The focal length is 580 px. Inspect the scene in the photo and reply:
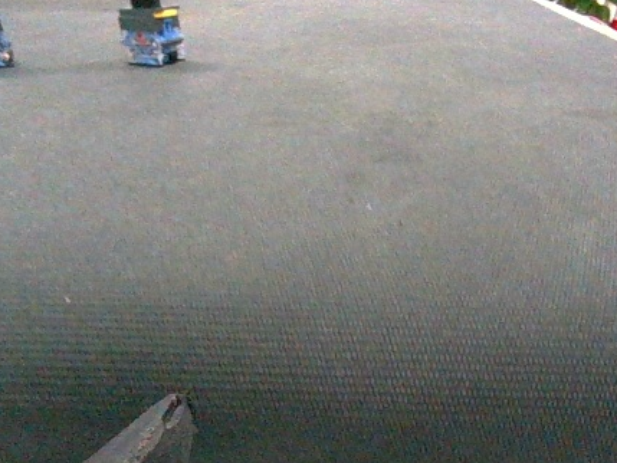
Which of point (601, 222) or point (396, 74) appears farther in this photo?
point (396, 74)

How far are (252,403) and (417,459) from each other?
52 mm

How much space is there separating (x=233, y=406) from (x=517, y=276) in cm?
9.7

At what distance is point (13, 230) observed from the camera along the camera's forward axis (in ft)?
0.72

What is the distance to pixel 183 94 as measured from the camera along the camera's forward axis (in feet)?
1.25

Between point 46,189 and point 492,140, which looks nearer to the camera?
point 46,189

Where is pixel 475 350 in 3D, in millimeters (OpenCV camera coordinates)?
(49, 35, 164)

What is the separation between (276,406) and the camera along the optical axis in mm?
166

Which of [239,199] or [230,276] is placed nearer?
[230,276]

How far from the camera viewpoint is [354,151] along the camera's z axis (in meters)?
0.28

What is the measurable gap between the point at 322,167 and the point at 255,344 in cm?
11.1

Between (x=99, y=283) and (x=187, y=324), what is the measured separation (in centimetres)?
3.4

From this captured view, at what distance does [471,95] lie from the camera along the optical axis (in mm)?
366

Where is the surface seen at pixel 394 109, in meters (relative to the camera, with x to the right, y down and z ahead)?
(0.050, -0.070, 0.337)

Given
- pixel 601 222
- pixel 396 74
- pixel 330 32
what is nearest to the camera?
pixel 601 222

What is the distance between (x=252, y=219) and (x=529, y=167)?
0.414ft

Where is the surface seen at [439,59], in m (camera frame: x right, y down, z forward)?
(0.106, -0.138, 0.469)

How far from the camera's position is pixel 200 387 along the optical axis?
0.553 ft

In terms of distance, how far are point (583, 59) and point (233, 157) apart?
338 mm

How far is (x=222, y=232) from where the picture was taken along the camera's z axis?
210mm

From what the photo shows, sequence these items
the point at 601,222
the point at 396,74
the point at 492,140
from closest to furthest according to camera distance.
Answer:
the point at 601,222 < the point at 492,140 < the point at 396,74

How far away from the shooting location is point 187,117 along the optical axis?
1.097ft

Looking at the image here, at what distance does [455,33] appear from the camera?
0.59m
